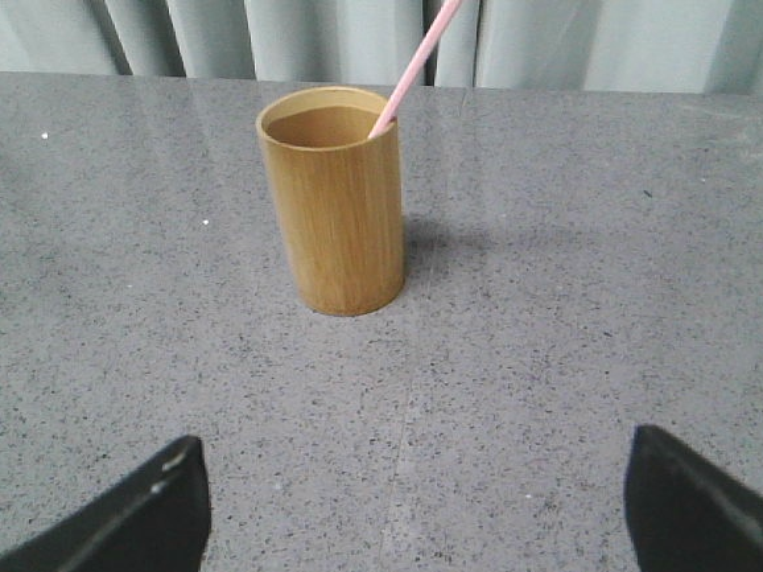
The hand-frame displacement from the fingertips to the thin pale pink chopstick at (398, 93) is 1 cm left, 5 cm up and 28 cm forward.
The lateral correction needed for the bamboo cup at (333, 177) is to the left.
